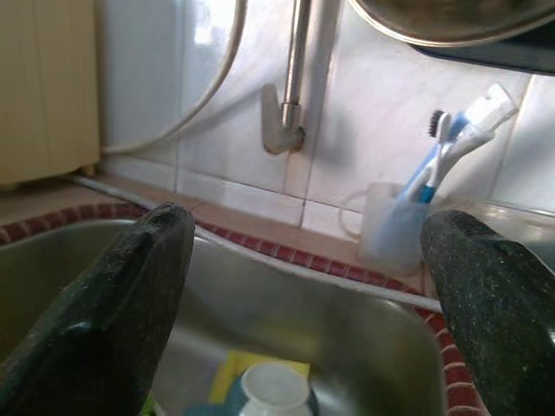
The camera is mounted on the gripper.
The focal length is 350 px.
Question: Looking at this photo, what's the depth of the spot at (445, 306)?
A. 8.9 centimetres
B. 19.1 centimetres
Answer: A. 8.9 centimetres

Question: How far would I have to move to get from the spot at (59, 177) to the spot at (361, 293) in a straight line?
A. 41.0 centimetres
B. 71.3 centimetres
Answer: A. 41.0 centimetres

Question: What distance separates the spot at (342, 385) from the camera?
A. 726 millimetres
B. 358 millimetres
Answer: B. 358 millimetres

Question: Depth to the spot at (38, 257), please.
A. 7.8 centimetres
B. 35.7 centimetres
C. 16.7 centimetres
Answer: B. 35.7 centimetres

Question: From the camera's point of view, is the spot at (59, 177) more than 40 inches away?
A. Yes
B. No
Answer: B. No

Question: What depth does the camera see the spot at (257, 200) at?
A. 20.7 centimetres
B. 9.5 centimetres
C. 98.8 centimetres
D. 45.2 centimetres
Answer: D. 45.2 centimetres

